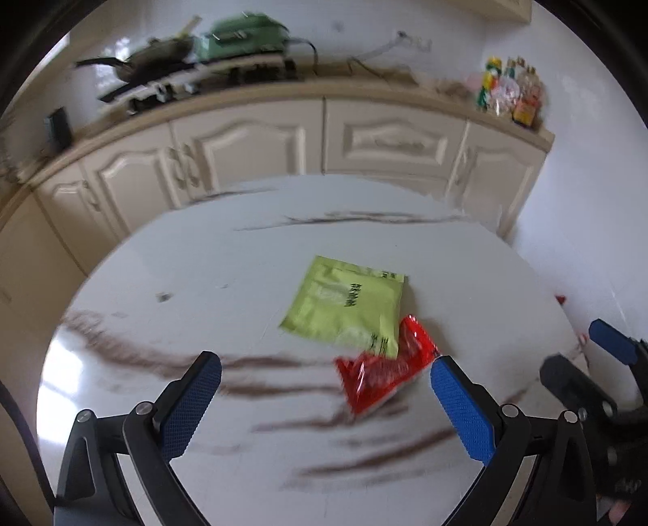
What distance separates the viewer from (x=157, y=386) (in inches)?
5.21

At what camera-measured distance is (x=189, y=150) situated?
54.7 cm

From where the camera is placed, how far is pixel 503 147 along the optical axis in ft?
1.87

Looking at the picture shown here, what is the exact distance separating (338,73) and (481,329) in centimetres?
101.2

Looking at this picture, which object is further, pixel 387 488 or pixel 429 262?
pixel 429 262

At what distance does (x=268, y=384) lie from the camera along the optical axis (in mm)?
141

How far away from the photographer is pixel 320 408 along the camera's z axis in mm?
133

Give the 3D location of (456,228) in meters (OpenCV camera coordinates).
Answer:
(0.138, -0.060, 0.244)

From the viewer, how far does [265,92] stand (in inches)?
18.20

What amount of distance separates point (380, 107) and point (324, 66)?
50.7 centimetres

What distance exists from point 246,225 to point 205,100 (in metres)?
0.49

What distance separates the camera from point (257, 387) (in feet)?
0.46

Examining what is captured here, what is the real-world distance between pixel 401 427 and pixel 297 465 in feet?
0.20

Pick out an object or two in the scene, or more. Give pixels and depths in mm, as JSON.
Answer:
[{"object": "green snack packet", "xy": [346, 305], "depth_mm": 165}, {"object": "red wrapper", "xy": [383, 370], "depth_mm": 144}, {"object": "round white marble table", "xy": [226, 283], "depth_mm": 188}]

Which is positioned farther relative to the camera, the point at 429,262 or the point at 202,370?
the point at 429,262

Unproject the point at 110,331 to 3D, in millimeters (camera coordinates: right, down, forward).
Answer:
(-176, 38, 152)

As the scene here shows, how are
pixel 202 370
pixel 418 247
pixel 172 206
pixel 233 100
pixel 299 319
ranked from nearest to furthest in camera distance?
1. pixel 202 370
2. pixel 299 319
3. pixel 418 247
4. pixel 233 100
5. pixel 172 206

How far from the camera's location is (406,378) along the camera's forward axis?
0.14 meters
